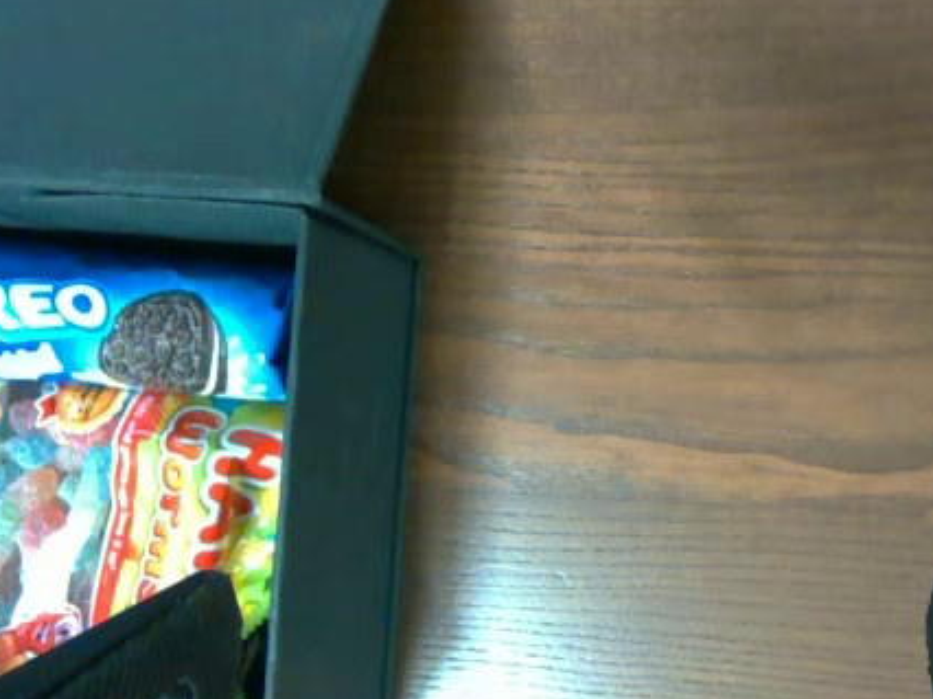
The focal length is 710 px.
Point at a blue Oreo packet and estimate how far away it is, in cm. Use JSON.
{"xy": [7, 305], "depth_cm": 21.7}
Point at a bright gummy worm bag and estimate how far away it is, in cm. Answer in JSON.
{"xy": [71, 491], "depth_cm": 23.3}
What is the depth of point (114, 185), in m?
0.173
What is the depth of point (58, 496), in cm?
23.4
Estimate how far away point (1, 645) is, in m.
0.230
